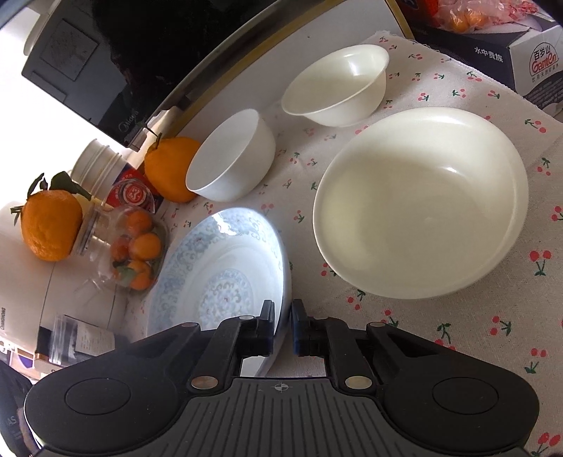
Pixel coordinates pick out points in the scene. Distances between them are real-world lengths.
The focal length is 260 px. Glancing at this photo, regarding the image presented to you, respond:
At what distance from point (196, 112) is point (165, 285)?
0.280 m

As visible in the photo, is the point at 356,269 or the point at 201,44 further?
the point at 201,44

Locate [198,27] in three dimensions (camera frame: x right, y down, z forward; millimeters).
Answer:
(-101, -261, 227)

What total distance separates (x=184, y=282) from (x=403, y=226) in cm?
17.5

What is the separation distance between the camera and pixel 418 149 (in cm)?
13.9

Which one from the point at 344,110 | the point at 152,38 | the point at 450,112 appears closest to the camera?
the point at 450,112

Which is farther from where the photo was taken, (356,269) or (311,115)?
(311,115)

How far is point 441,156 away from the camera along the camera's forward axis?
0.131m

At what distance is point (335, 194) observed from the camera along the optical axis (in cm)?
15.2

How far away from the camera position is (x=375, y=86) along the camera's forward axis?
17.4cm

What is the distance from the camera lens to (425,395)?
0.047 m

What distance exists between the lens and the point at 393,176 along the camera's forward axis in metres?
0.156

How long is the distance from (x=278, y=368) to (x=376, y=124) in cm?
17.0

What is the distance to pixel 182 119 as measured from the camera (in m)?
0.356

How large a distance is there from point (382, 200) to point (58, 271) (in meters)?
0.425

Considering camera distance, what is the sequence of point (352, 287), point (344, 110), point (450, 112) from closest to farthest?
point (450, 112), point (352, 287), point (344, 110)

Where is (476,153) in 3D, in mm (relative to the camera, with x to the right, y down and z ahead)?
(104, -48, 106)

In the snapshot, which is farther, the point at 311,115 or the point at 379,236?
the point at 311,115

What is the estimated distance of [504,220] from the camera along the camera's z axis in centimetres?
8.5

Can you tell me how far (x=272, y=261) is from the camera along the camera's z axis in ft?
0.554

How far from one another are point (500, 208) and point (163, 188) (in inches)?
14.10

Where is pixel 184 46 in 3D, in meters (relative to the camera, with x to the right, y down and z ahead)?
(-0.121, -0.242, 0.241)

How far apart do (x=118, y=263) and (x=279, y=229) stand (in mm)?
244
